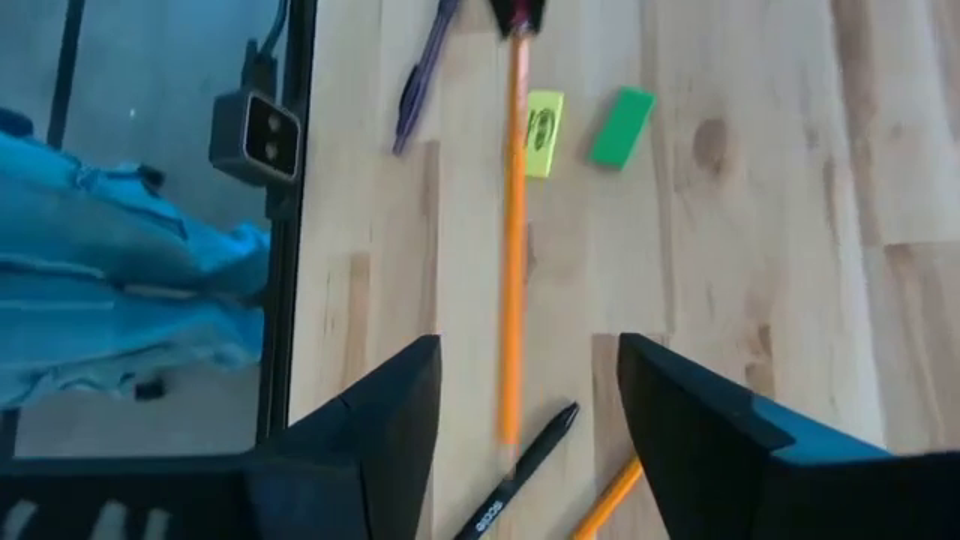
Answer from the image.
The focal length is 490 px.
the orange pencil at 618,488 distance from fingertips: 17.1 cm
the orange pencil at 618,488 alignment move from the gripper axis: right by 5.4 cm, down by 13.2 cm
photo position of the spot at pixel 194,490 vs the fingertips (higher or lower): lower
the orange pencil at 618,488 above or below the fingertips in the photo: below
